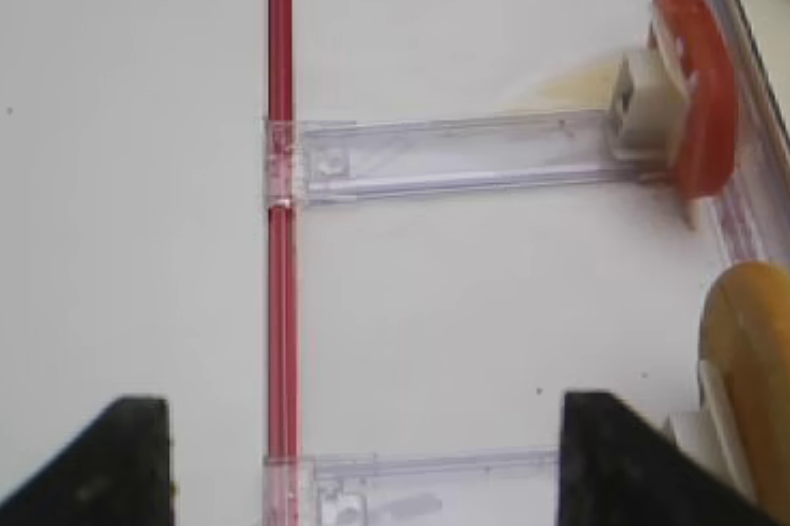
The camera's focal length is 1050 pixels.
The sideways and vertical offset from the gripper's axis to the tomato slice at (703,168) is 12.2 centimetres to the right and 4.5 centimetres down.
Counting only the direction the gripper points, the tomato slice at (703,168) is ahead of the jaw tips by 24.6 centimetres.
